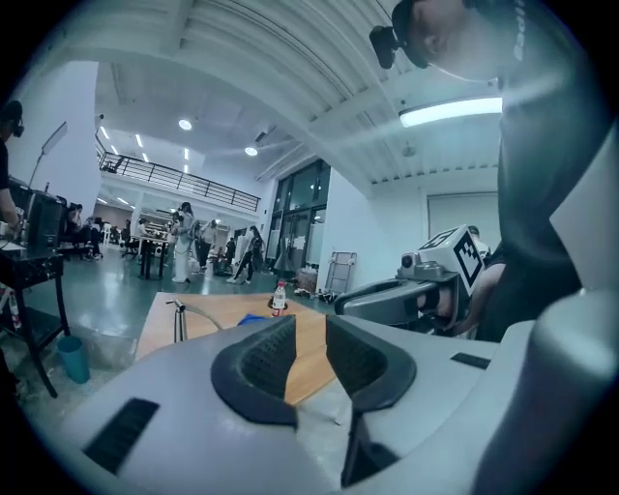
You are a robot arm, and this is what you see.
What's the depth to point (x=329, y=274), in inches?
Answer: Roughly 133.3 inches
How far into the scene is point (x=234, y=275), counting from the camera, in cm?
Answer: Roughly 336.9 centimetres
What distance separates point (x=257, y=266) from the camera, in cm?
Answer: Roughly 362.0 centimetres
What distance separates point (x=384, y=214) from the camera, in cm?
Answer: Roughly 275.3 centimetres
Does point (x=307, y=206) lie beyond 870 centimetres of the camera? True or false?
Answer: False
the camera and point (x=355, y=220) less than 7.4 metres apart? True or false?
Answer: True
